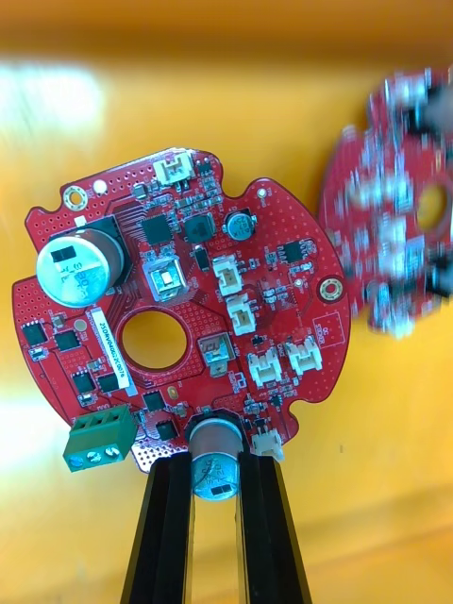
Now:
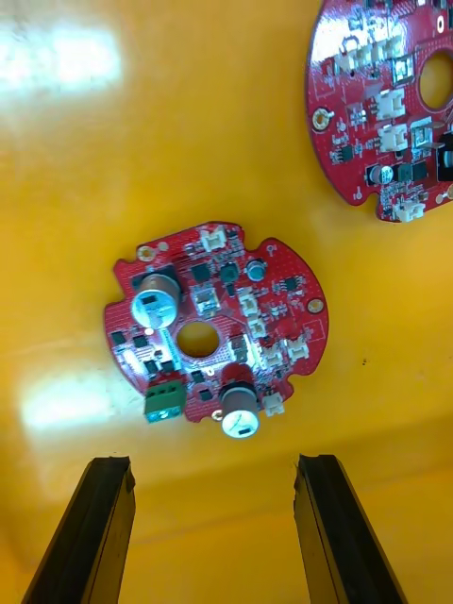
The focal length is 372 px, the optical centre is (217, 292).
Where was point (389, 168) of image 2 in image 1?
[386, 289]
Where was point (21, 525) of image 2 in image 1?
out of view
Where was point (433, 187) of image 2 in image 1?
[420, 297]
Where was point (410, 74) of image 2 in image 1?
[410, 203]
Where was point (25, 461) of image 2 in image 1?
out of view
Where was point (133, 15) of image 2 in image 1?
[150, 124]
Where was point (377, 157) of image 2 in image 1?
[374, 275]
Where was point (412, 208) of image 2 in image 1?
[403, 324]
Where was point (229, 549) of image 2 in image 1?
out of view
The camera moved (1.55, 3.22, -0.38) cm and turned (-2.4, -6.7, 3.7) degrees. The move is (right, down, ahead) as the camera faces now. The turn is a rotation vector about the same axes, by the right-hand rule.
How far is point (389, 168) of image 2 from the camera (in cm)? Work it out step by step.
Match in image 1: (386, 289)
Lens distortion: small
Without the rotation = (386, 289) rotated by (2.4, 6.7, -3.7) degrees = (441, 260)
Disparity in y = 260 - 168 = 92 px
Pixels from centre = 260 - 292 = -32 px
Depth = (focal length * move down - pixels from centre * move ahead) / disparity = (372 * 3.22 - (-32) * (-0.38)) / 92 = (1197.84 - 12.16) / 92 = 1185.68 / 92 = 12.9 cm
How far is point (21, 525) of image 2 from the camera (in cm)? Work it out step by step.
Match in image 1: out of view, so can't triangulate
Estimated depth ≈ 19.1 cm
